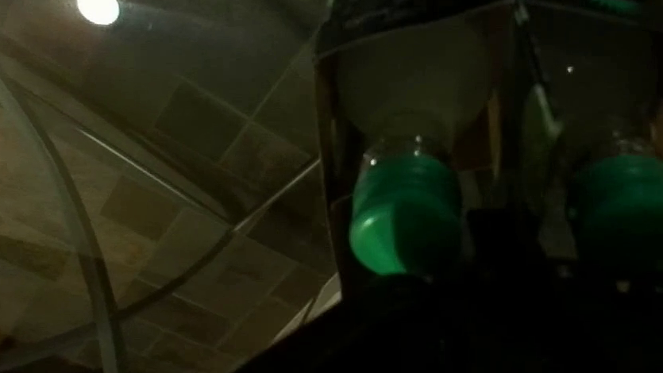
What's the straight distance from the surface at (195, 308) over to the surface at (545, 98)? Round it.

62 inches

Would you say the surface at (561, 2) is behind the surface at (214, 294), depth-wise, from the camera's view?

No

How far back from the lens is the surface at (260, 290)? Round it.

61 inches

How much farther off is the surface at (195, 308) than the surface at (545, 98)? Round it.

58 inches

